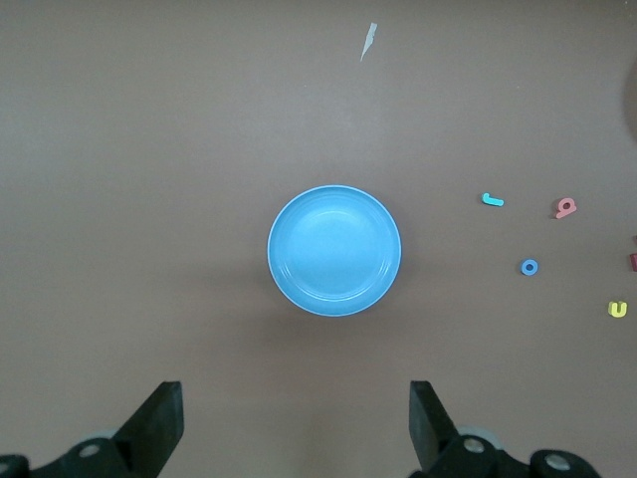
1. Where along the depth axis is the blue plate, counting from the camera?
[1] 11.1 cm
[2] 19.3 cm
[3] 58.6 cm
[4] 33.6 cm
3
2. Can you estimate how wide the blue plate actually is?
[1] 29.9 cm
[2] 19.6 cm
2
